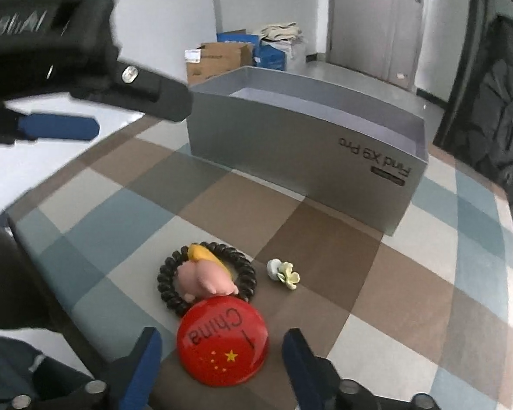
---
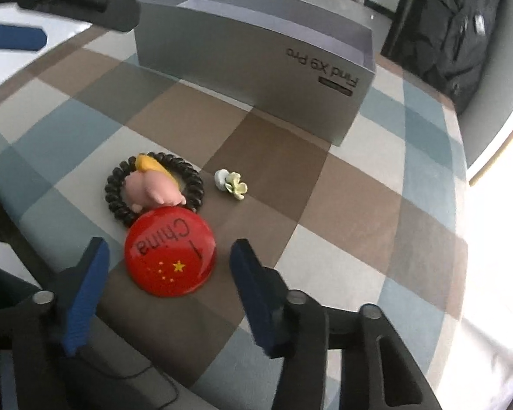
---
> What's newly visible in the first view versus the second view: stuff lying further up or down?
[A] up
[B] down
A
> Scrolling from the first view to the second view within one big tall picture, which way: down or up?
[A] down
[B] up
A
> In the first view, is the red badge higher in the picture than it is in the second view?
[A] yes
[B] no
B
